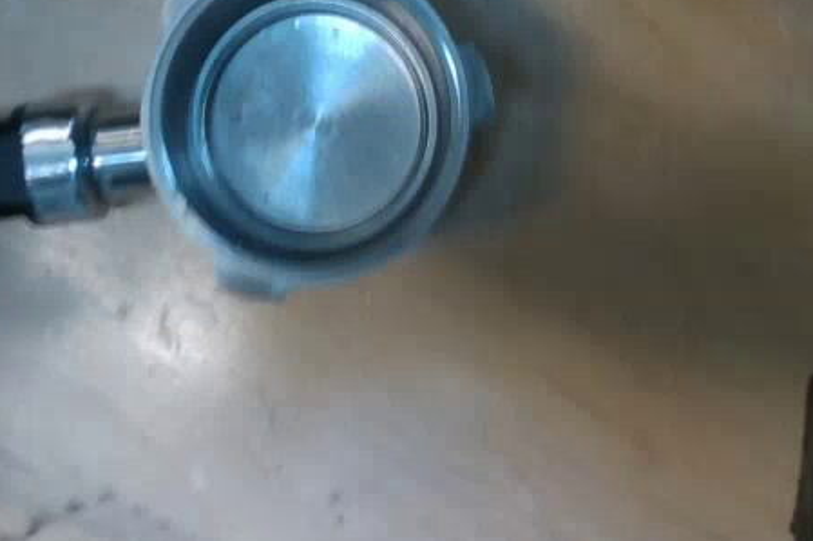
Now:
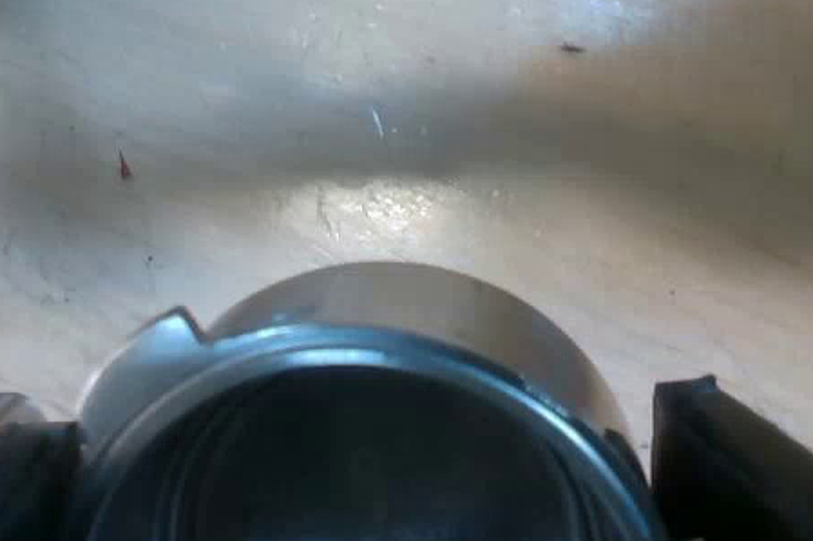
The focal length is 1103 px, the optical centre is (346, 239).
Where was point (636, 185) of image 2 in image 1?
[463, 326]
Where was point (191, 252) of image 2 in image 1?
[24, 356]
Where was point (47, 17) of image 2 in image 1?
out of view
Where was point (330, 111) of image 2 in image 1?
hidden
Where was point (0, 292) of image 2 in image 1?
out of view
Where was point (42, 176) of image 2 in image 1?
out of view
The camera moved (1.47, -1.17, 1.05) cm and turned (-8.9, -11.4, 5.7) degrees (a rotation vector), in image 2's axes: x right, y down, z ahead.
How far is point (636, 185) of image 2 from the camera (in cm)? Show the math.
Same point in image 1: (463, 326)
Lens distortion: small
Without the rotation = (463, 326) rotated by (8.9, 11.4, -5.7) degrees = (693, 130)
Disparity in x = 693 - 636 = 57 px
Pixels from centre = 693 - 346 = 347 px
Depth = (focal length * move right - pixels from centre * move ahead) / disparity = (1103 * 1.47 - 347 * 1.05) / 57 = (1621.41 - 364.35) / 57 = 1257.06 / 57 = 22.1 cm
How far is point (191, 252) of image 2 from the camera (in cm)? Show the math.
Same point in image 1: (24, 356)
Lens distortion: small
Without the rotation = (24, 356) rotated by (8.9, 11.4, -5.7) degrees = (257, 202)
Disparity in x = 257 - 191 = 66 px
Pixels from centre = 257 - 346 = -89 px
Depth = (focal length * move right - pixels from centre * move ahead) / disparity = (1103 * 1.47 - (-89) * 1.05) / 66 = (1621.41 - (-93.45)) / 66 = 1714.86 / 66 = 26.0 cm
